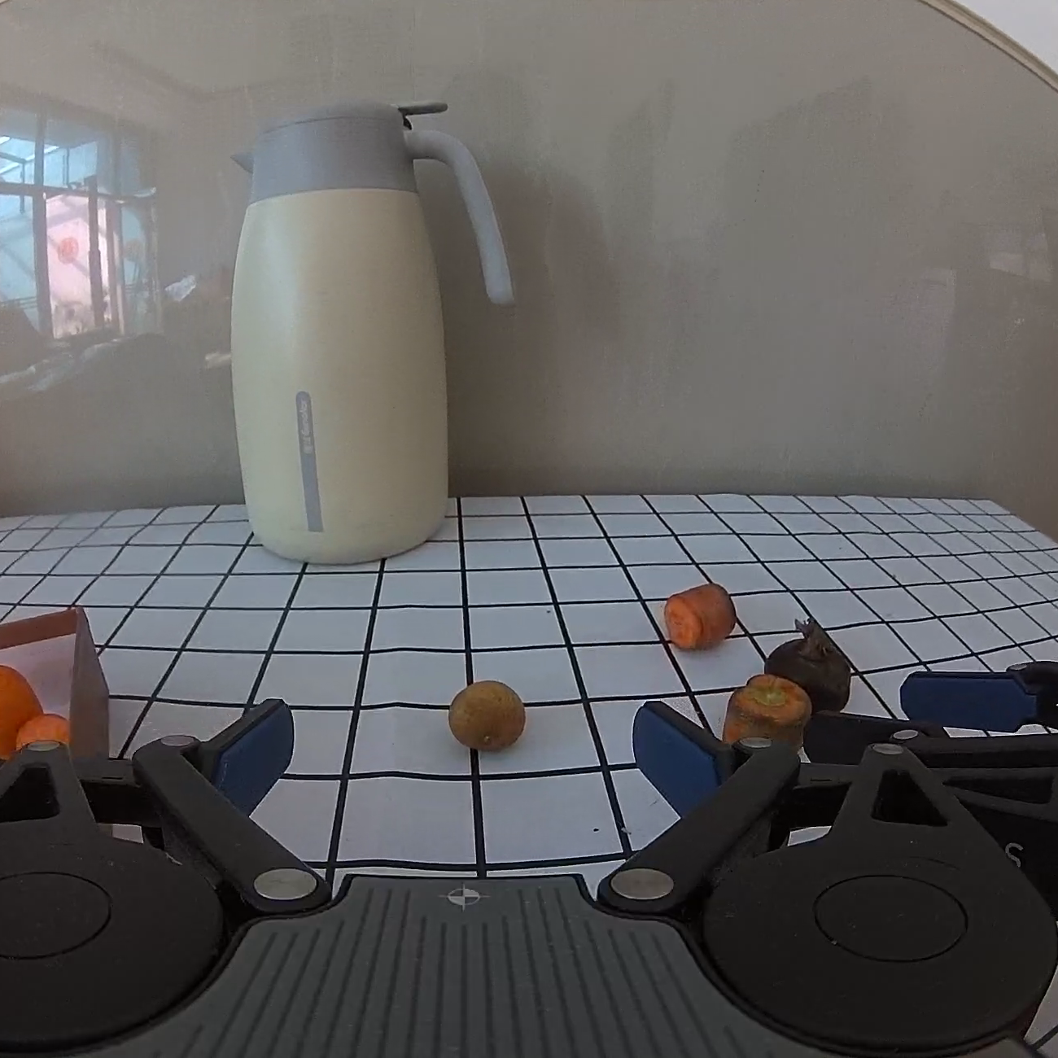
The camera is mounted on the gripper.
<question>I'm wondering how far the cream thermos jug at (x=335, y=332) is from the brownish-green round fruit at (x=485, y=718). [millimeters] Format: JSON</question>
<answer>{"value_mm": 213}</answer>
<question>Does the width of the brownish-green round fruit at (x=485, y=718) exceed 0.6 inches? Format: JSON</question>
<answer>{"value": true}</answer>
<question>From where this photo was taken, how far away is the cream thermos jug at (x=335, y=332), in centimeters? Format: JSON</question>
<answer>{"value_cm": 30.2}</answer>
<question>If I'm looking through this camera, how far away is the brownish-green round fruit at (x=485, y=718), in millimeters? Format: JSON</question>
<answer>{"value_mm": 211}</answer>
